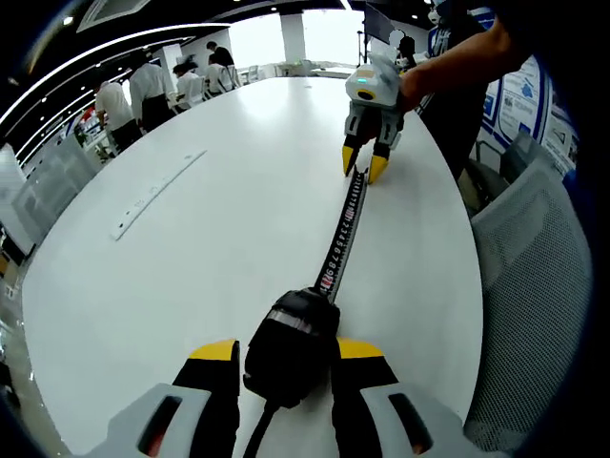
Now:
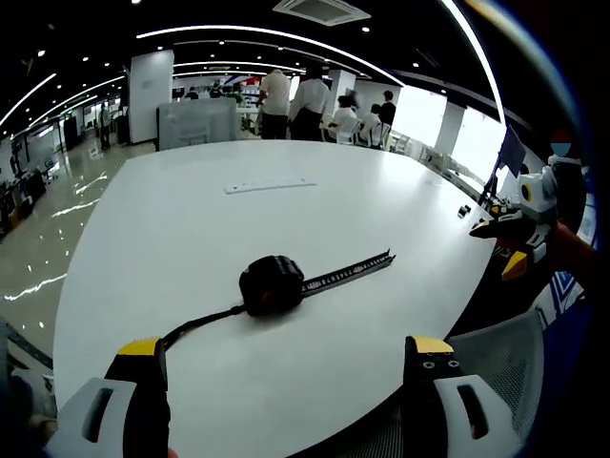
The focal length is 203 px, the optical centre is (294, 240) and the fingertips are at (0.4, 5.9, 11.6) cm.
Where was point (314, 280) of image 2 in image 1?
[321, 275]
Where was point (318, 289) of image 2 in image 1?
[336, 279]
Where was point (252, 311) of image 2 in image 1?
[293, 401]
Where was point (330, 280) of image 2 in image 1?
[336, 255]
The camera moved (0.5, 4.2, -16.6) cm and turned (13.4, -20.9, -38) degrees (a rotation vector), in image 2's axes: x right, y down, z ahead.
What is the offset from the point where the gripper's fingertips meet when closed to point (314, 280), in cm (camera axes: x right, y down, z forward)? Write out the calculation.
In image 1: (321, 275)
Lens distortion: small
With the camera's turn undone = (321, 275) rotated by (-13.4, 20.9, 38) degrees = (352, 368)
Disparity in y = 368 - 280 = 88 px
Pixels from centre = 368 - 240 = 128 px
Depth = (focal length * move down - pixels from centre * move ahead) / disparity = (203 * 4.2 - 128 * (-16.6)) / 88 = (852.6 - (-2124.8)) / 88 = 2977.4 / 88 = 33.8 cm
Right of the camera = (x - centre x) * depth / focal length = (314 - 294) * 33.8 / 203 = 3.3 cm
Down from the camera = (y - centre y) * depth / focal length = (280 - 240) * 33.8 / 203 = 6.7 cm
Offset = (right, down, depth) - fingertips = (3.3, 6.7, 33.8) - (0.4, 5.9, 11.6) = (2.9, 0.8, 22.2) cm
Is that point where the fingertips would close? no
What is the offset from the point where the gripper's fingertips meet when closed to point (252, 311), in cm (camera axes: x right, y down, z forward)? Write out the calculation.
In image 1: (293, 401)
Lens distortion: too large to triangulate
Depth by eye: about 27.0 cm
Right of the camera: about -5.9 cm
Down from the camera: about 9.9 cm
Offset = (right, down, depth) - fingertips = (-5.9, 9.9, 27.0) - (0.4, 5.9, 11.6) = (-6.3, 4.0, 15.4) cm
Is that point where the fingertips would close? no
